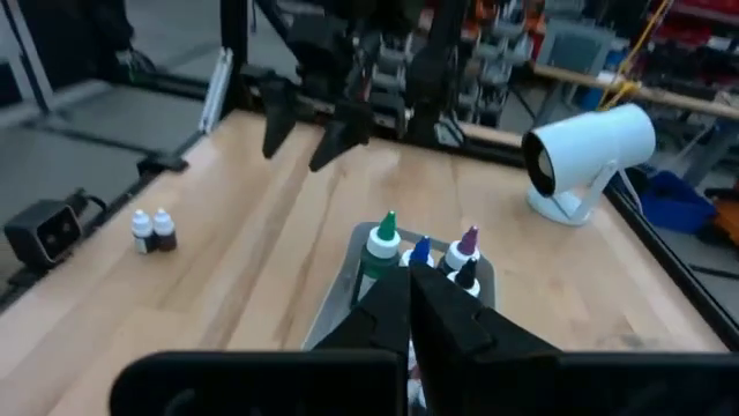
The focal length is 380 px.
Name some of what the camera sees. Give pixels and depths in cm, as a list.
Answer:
- small food coloring bottles (383, 245): 31.5 cm

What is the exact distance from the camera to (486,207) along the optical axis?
0.585 meters

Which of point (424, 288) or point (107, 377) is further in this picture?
point (107, 377)

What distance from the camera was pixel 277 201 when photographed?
0.500m

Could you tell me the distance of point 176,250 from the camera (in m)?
0.397

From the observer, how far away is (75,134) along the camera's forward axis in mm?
2053

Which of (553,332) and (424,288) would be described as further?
(553,332)

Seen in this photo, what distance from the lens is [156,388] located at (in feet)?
0.119

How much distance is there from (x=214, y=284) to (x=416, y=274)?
328 millimetres

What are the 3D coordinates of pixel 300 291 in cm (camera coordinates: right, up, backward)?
(-7.2, -8.4, -38.3)

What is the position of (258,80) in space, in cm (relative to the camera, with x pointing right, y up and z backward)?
(-11.7, 13.4, -38.6)

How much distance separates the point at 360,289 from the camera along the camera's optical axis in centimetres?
35.5

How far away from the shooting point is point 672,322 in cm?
44.7

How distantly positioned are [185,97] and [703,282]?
886 mm

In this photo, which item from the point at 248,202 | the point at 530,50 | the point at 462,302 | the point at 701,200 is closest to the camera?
the point at 462,302

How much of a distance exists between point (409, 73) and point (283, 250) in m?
0.392

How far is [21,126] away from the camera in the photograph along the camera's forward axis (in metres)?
2.019

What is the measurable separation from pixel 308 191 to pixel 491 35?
189.1 cm
